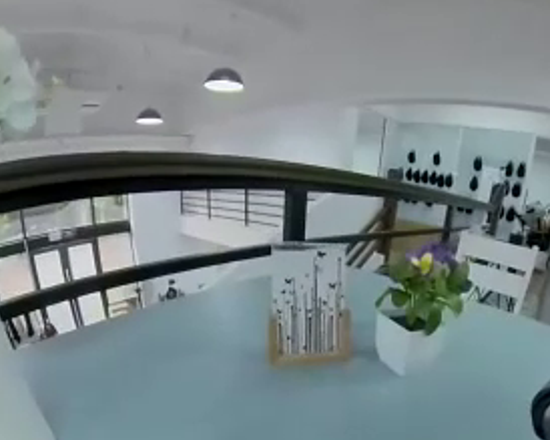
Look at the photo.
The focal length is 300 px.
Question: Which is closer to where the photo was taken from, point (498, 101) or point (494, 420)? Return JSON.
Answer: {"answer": "point (494, 420)"}

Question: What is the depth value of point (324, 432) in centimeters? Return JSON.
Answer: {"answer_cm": 22.1}

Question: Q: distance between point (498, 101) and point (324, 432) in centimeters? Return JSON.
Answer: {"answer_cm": 361.0}

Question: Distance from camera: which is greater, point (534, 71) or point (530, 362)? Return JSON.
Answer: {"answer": "point (534, 71)"}

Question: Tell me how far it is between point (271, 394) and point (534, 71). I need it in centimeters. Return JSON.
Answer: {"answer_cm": 368.2}

